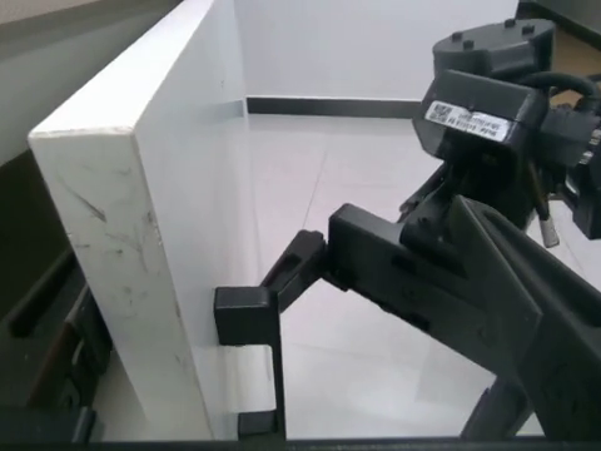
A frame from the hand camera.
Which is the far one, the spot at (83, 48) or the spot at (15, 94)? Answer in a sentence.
In terms of distance to the camera, between the spot at (83, 48) and the spot at (15, 94) the larger belongs to the spot at (83, 48).
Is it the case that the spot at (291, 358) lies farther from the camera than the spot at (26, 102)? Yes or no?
yes
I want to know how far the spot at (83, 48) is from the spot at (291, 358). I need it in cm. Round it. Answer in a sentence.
The segment joining the spot at (83, 48) and the spot at (291, 358) has a length of 57 cm.
